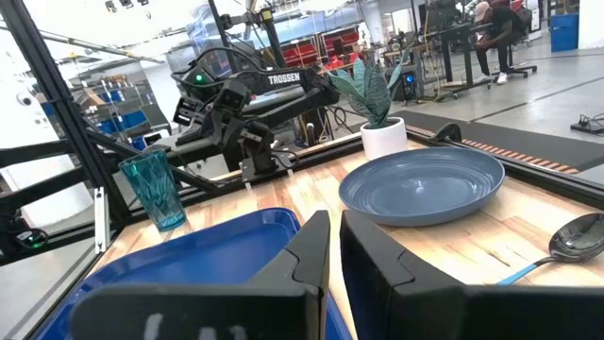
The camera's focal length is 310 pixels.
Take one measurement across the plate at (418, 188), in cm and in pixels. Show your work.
Actual size ≈ 24.2 cm
Opposite edges: (342, 198), (504, 175)
Size in the image = √((504 − 342)² + (198 − 175)²) = 164 px
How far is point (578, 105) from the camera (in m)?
3.58
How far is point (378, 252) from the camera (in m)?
0.07
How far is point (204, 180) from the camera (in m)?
0.85
